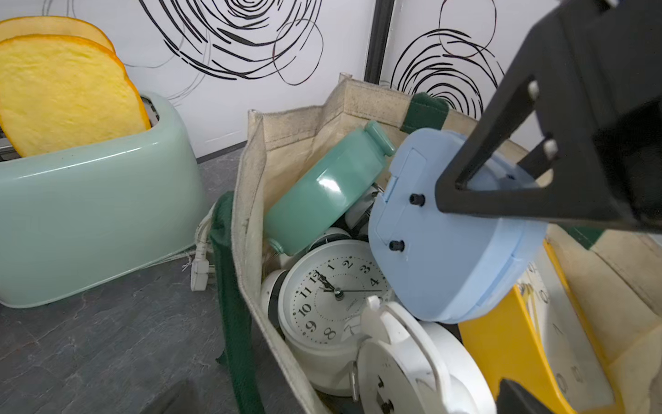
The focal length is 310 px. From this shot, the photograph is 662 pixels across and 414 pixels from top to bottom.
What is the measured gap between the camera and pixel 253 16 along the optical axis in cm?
54.2

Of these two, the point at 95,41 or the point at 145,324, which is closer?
the point at 95,41

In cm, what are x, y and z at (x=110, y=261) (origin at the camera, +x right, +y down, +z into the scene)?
(-24.6, 5.8, 35.8)

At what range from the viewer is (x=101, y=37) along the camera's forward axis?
1.053ft

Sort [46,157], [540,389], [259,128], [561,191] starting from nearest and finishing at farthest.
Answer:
[561,191]
[540,389]
[259,128]
[46,157]

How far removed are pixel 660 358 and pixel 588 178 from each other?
15.2 cm

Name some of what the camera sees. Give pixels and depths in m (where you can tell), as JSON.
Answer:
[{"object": "light blue alarm clock", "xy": [450, 252], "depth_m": 0.152}, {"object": "bag wall", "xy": [247, 223]}]

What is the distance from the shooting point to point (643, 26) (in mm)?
73

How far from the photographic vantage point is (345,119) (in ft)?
1.004

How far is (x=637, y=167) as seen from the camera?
82mm

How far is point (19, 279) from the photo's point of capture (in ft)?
1.048

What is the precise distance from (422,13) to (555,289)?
614 mm

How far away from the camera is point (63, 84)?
29.1cm

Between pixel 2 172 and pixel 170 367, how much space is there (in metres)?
0.219

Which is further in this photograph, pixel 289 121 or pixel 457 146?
pixel 289 121

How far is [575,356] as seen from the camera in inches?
7.57

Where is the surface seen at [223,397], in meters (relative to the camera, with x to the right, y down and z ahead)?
(-0.107, 0.180, 0.312)

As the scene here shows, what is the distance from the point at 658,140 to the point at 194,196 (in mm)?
399
